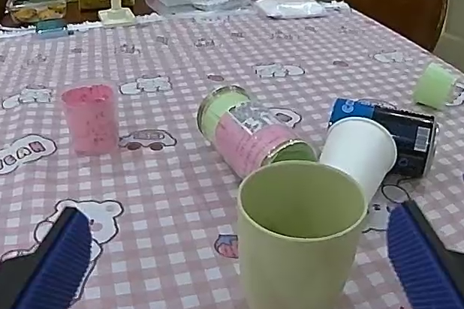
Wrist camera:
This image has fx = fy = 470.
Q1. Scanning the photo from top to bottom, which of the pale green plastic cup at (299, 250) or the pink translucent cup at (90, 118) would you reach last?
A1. The pale green plastic cup

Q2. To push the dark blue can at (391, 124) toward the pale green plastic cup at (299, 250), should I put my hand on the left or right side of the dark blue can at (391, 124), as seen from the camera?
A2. Right

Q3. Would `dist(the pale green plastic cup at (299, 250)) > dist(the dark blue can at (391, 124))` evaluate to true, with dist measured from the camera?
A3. No

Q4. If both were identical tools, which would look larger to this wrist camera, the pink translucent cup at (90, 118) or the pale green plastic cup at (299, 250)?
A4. The pale green plastic cup

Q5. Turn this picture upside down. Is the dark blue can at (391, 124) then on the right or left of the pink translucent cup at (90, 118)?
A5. Left

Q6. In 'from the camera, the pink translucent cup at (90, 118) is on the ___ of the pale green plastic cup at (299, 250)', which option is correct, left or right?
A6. Left

